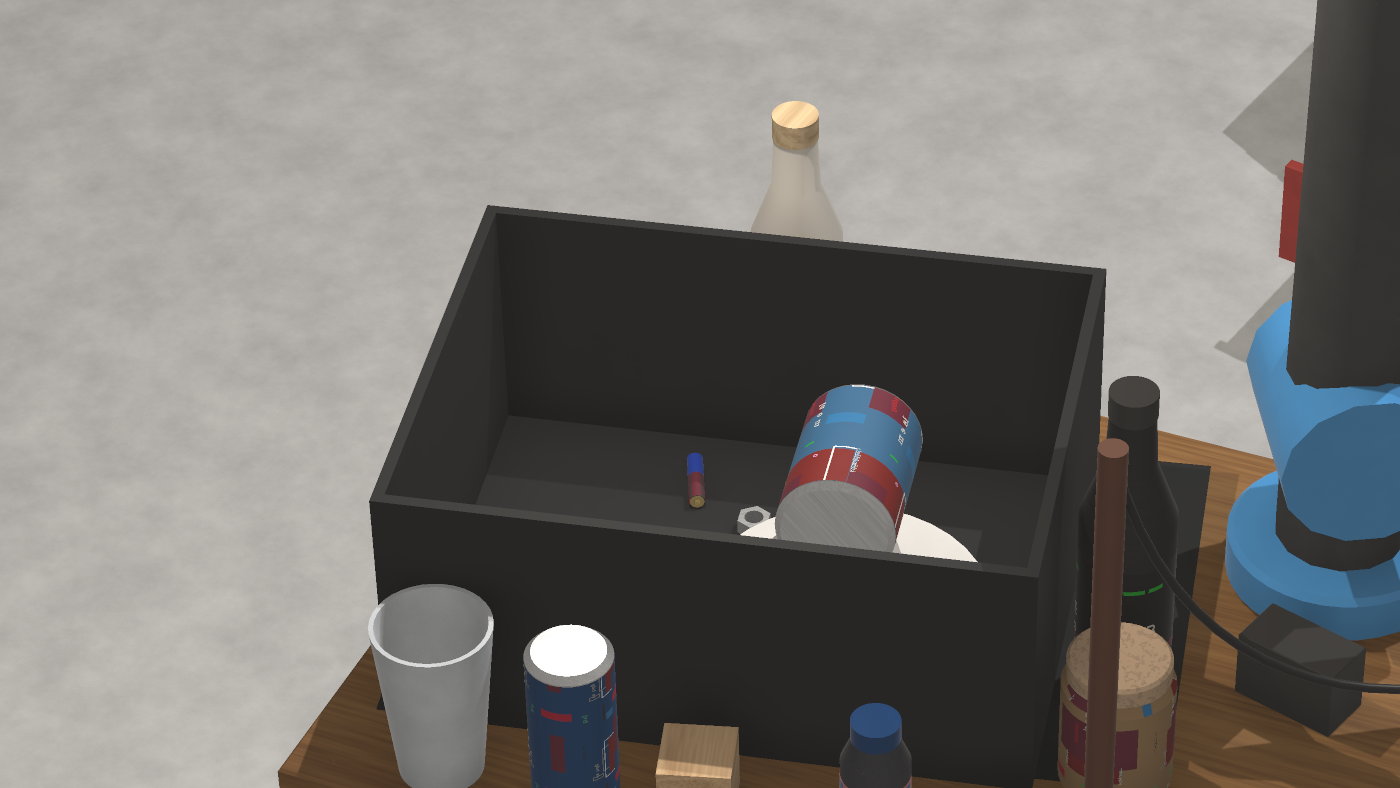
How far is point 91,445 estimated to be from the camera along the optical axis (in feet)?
13.929

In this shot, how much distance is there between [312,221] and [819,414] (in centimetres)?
175.2

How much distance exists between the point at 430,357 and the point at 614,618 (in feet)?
0.698

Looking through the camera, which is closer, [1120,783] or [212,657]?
[1120,783]

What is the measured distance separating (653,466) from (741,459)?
0.190 feet

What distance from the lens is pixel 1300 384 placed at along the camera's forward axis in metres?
2.803

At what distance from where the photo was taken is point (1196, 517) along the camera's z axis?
296.6 cm

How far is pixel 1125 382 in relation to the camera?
2.706 meters

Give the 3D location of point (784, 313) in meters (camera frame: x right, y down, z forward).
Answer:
(0.054, -0.052, 2.958)

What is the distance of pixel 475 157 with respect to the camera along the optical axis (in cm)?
458.6

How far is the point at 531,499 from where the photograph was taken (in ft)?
9.810

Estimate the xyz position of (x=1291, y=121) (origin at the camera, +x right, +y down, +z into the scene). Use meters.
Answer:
(0.591, -0.272, 4.603)

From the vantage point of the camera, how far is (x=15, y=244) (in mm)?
4490

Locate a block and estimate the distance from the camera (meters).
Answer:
(1304, 653), 2.791 meters

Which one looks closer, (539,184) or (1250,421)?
(1250,421)

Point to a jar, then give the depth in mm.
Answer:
(1135, 711), 2704 mm

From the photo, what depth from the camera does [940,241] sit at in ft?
14.634

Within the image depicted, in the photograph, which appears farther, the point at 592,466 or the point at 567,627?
the point at 592,466

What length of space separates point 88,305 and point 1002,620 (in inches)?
74.58
